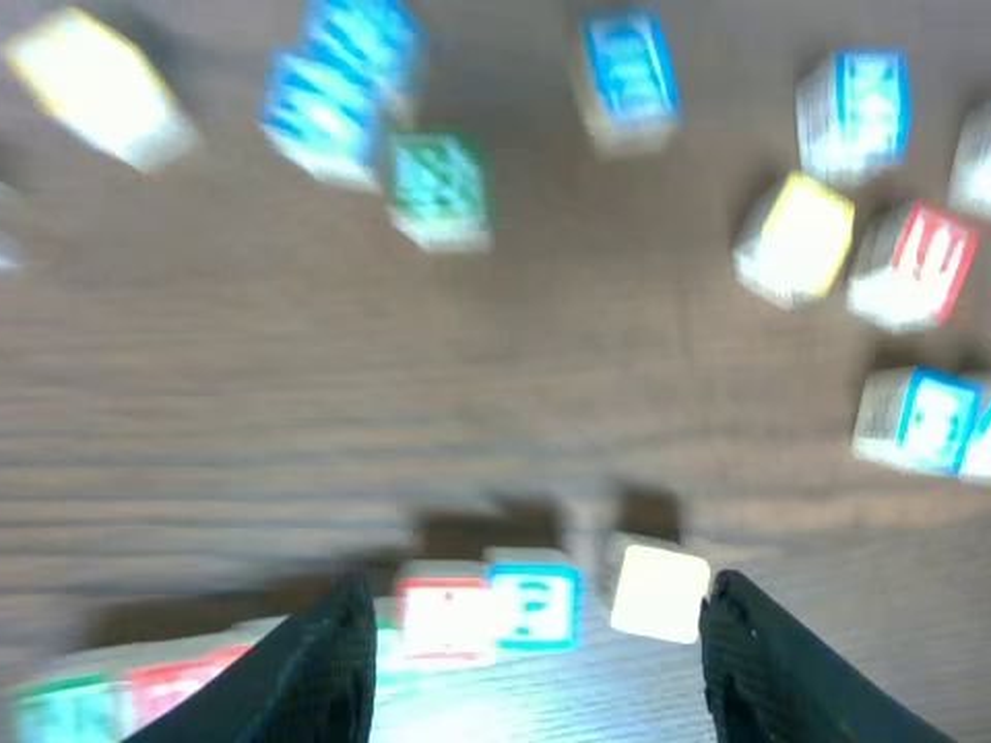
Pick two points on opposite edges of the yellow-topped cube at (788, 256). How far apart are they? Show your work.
True size ≈ 5.0 cm
Edge pixels: (766, 296), (826, 188)
Size in pixels = √((826 - 766)² + (296 - 188)²) = 124 px
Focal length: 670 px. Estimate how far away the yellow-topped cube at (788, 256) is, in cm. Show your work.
Distance = focal length · true size / size in pixels = 670 · 5.0 / 124 = 27.0 cm
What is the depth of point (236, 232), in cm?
26.3
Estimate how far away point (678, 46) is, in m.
0.290
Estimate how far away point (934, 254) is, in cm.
26.3
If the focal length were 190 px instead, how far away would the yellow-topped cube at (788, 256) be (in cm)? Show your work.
Distance = focal length · true size / size in pixels = 190 · 5.0 / 124 = 7.7 cm
